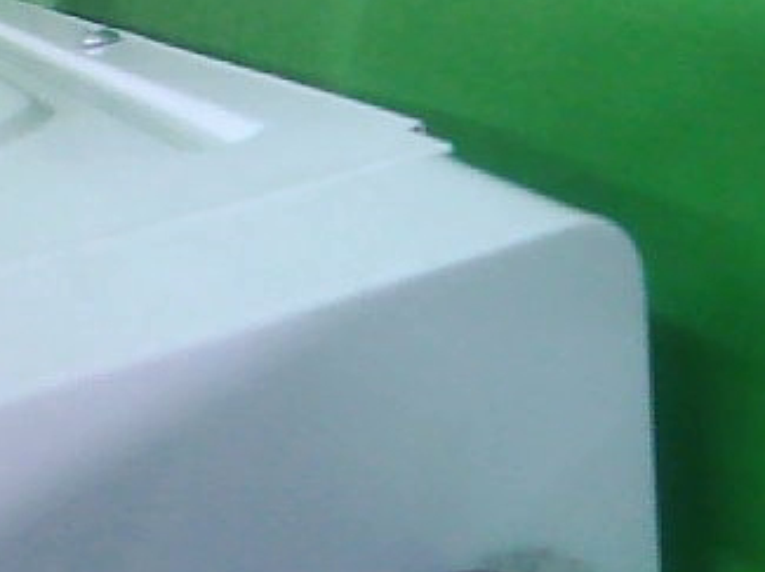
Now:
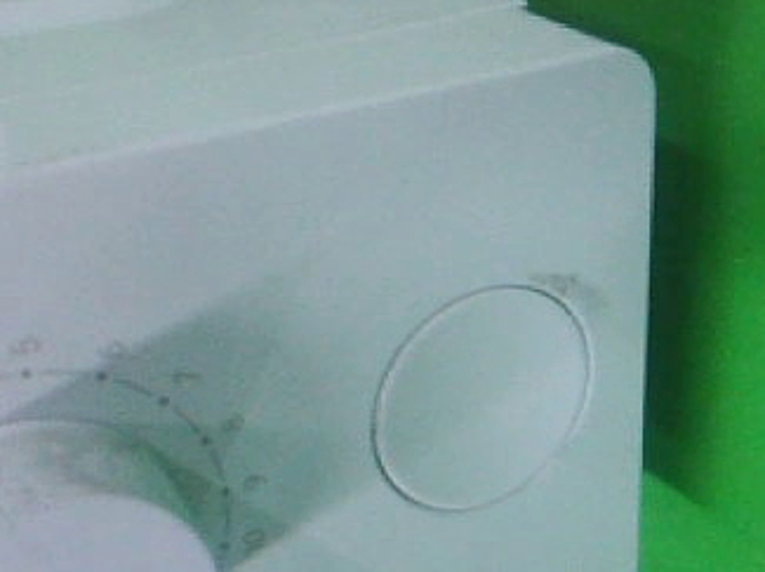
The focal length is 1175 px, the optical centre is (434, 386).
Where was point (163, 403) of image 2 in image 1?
out of view
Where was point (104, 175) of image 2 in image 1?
out of view
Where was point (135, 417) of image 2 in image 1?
out of view
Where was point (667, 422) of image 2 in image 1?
out of view
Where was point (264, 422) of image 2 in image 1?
out of view
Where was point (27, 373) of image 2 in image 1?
out of view
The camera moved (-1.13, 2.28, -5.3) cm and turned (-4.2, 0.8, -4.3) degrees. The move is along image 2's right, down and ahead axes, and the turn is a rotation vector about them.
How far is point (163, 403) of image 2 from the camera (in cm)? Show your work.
Match in image 1: out of view, so can't triangulate
Depth by eye ~ 14.1 cm
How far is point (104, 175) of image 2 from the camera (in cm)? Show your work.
Match in image 1: out of view, so can't triangulate
Depth by eye ~ 12.7 cm
